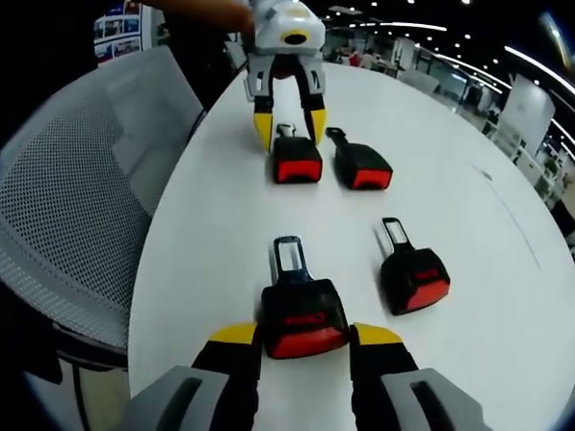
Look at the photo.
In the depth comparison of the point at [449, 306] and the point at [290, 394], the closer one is the point at [290, 394].
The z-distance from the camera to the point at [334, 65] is 44.3 inches.
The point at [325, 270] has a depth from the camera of 6.2 inches.
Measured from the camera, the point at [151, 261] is 6.0 inches away.
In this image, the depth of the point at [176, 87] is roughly 12.4 inches.
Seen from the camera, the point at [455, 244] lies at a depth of 6.9 inches.
